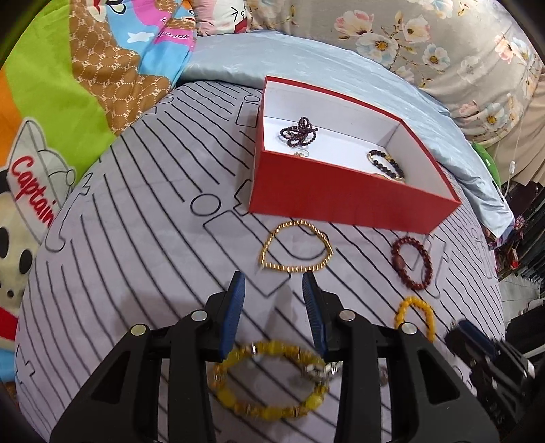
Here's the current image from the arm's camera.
Q: Which is the more distant of pixel (329, 155) and pixel (288, 286)?
A: Of the two, pixel (329, 155) and pixel (288, 286), the farther is pixel (329, 155).
Q: depth from camera for pixel (304, 214)
A rough figure will do.
A: The image puts pixel (304, 214) at a depth of 0.18 metres.
Q: What's the length of the vector from pixel (329, 155) to pixel (405, 334)? A rough figure will do.
A: The vector from pixel (329, 155) to pixel (405, 334) has a length of 0.23 metres.
